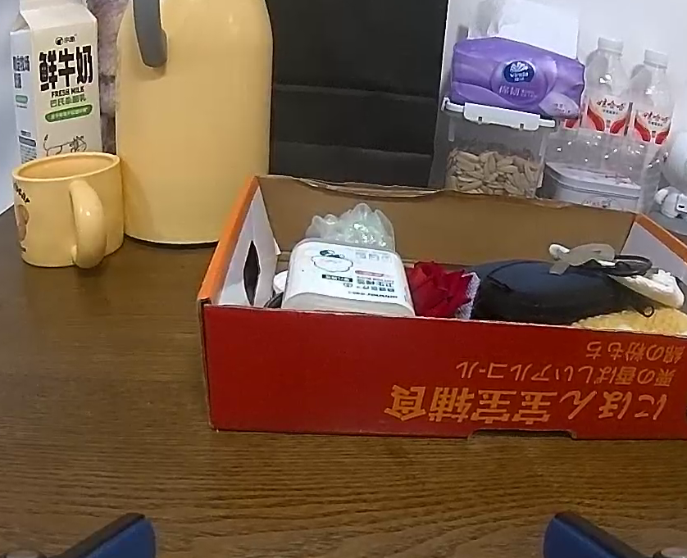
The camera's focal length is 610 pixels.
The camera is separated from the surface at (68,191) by 43.9 cm.
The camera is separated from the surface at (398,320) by 26.6 cm.
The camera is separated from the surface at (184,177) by 49.4 cm.
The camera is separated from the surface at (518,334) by 27.1 cm.
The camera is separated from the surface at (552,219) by 48.6 cm.
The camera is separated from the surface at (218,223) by 51.7 cm.
